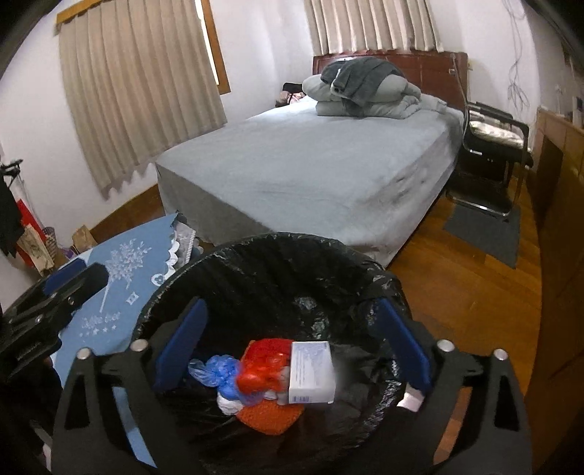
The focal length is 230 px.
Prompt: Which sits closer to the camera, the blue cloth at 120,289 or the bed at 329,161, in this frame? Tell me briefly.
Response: The blue cloth, it seems.

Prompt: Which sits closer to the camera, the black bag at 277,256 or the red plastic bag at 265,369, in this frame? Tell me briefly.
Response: The red plastic bag, it seems.

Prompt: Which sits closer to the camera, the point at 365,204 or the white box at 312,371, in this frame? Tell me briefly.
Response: The white box at 312,371, it seems.

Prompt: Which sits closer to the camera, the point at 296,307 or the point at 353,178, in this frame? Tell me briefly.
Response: The point at 296,307, it seems.

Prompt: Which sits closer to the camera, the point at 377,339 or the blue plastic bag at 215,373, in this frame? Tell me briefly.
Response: The point at 377,339, it seems.

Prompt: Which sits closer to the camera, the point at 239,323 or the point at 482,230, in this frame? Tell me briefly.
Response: The point at 239,323, it seems.

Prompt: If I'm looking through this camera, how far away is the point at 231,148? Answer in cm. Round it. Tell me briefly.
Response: I'd say 104 cm.

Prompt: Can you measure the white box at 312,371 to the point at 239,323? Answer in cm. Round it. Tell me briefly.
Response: ~15 cm

